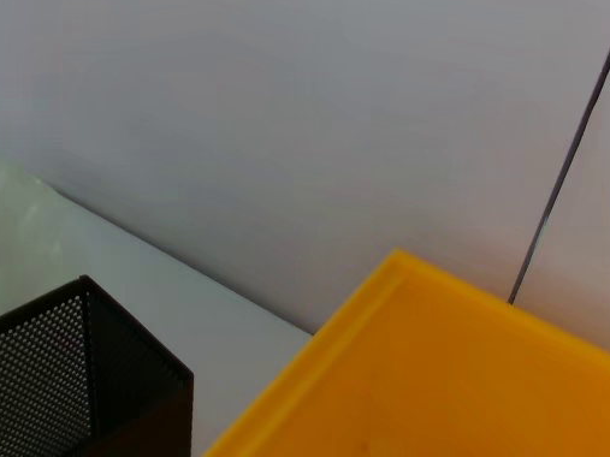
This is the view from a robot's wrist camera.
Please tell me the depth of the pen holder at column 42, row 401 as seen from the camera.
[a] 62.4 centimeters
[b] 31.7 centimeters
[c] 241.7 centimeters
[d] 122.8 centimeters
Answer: b
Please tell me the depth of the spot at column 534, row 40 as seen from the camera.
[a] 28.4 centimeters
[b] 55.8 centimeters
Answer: a
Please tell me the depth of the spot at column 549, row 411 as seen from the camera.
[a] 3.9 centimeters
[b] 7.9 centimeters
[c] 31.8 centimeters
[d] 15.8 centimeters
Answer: c
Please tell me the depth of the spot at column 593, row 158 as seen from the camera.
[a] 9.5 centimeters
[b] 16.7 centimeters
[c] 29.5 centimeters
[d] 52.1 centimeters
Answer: c
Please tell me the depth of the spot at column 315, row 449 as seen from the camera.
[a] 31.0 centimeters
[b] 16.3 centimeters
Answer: a
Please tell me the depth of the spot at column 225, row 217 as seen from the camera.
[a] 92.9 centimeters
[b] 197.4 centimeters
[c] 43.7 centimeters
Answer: c
